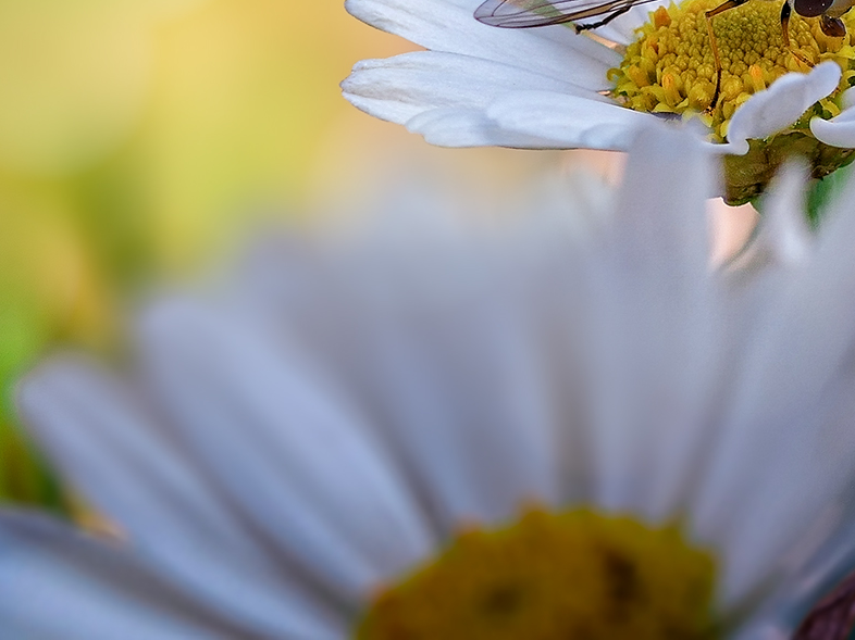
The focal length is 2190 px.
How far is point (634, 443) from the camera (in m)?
0.07
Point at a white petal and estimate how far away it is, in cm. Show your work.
Position in the image: (283, 446)
Edge pixels: (153, 306), (397, 575)
Apparent span = √((397 − 153)² + (575 − 306)²) = 363 px
True span ≈ 1.1 cm
Depth = focal length × true span ÷ apparent span = 2190 × 1.1 ÷ 363 = 6.6 cm
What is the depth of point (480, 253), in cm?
6.2
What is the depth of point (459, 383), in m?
0.07
